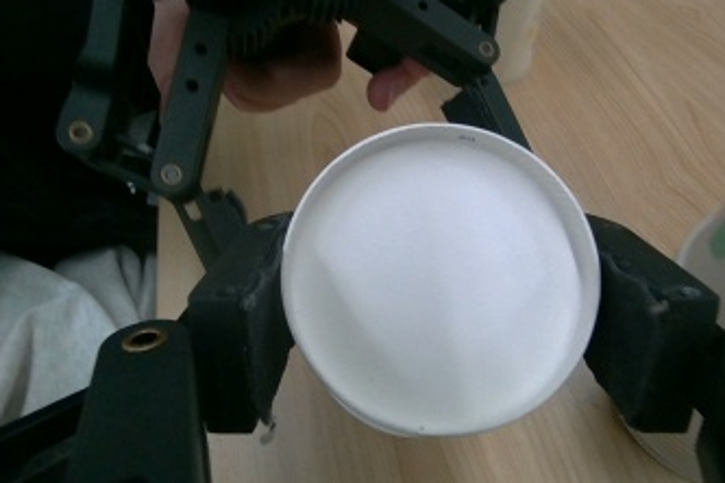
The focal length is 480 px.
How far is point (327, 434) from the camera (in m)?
0.224
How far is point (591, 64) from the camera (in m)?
0.330
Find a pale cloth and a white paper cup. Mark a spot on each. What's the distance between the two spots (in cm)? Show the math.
Pale cloth: at (25, 316), depth ≈ 24.2 cm
White paper cup: at (440, 270), depth ≈ 8.0 cm
Gap across the image ≈ 20.1 cm
Depth gap = 24.2 - 8.0 = 16.2 cm
Straight-line distance = √(gap across the image² + depth gap²) = √(20.1² + 16.2²) = 25.8 cm
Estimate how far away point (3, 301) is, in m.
0.267
